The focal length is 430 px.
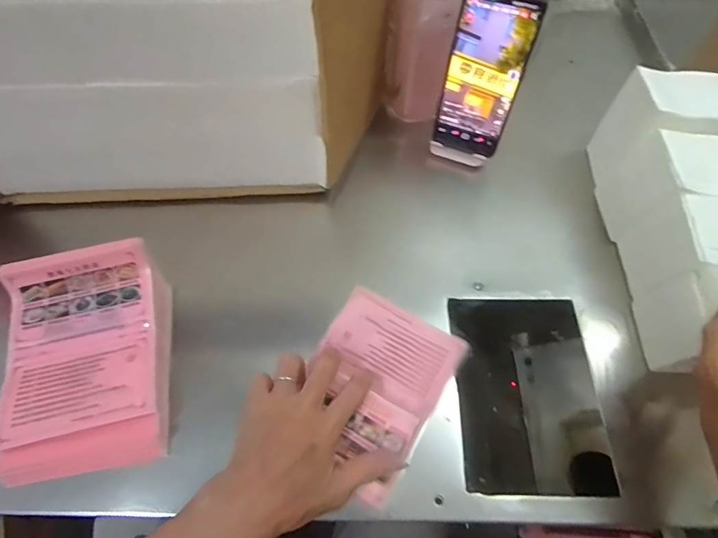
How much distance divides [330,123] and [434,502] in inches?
13.60

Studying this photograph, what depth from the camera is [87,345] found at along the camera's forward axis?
37.2cm

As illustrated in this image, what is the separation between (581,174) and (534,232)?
0.283 feet

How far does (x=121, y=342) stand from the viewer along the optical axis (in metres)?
0.372

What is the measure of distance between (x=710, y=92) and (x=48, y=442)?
0.654 meters

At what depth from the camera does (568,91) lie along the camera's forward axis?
0.589m

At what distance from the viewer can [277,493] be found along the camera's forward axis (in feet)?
0.965

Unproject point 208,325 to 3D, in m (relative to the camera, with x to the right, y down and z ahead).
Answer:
(-0.222, 0.083, 0.624)

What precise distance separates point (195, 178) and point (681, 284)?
50.7 cm

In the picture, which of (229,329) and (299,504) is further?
(229,329)

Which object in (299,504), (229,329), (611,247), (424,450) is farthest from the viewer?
(229,329)

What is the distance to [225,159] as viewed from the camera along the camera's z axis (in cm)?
48.4

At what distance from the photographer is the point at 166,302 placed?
1.336ft

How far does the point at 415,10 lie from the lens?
0.421m

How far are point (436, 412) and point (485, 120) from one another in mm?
312

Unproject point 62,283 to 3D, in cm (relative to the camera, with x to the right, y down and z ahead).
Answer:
(-27.2, 1.3, 38.9)

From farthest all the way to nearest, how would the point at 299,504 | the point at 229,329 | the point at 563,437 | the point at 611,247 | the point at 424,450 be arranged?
1. the point at 229,329
2. the point at 563,437
3. the point at 611,247
4. the point at 424,450
5. the point at 299,504

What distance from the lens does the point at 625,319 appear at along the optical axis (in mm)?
411

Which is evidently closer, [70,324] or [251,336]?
[70,324]

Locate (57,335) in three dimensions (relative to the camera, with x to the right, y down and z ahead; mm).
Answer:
(-269, 59, 376)

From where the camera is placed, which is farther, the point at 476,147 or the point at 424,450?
the point at 476,147

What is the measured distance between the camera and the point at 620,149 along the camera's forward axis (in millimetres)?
438

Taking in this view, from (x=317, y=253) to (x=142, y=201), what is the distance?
0.242 m
